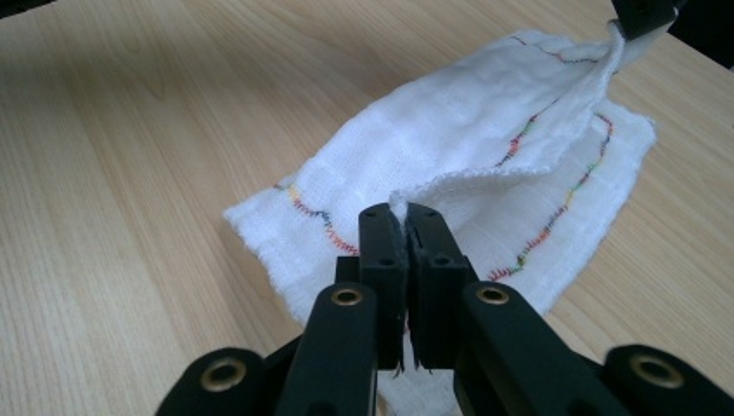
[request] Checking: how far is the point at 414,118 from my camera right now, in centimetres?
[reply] Roughly 22.8cm.
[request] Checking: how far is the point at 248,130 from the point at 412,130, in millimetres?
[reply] ~96mm
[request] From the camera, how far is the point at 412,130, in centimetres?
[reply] 22.3cm or so.
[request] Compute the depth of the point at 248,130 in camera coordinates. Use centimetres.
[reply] I'd say 21.9cm.
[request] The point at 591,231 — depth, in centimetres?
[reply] Depth: 21.3cm.
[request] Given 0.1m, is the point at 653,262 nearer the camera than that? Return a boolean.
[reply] false
